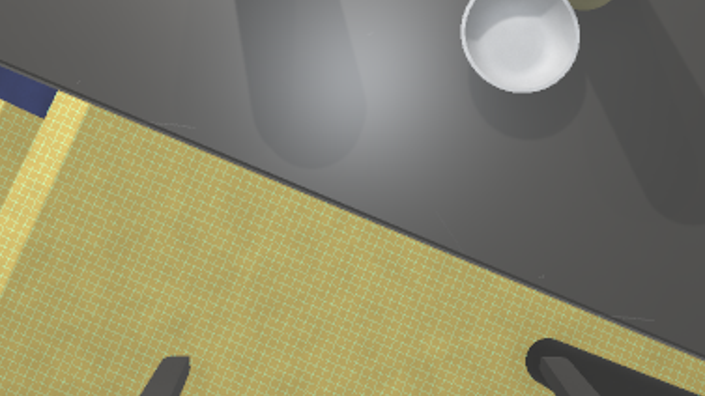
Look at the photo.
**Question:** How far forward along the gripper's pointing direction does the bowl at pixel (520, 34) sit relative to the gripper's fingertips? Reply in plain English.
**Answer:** 31.6 centimeters from the fingertips.

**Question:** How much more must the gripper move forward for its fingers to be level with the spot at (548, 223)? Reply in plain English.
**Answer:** Still 27.1 centimeters.

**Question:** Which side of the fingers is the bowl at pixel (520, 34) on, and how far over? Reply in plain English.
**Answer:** Maybe 13.5 centimeters right.

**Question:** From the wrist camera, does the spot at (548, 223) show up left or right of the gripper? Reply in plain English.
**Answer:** Right, that's it.

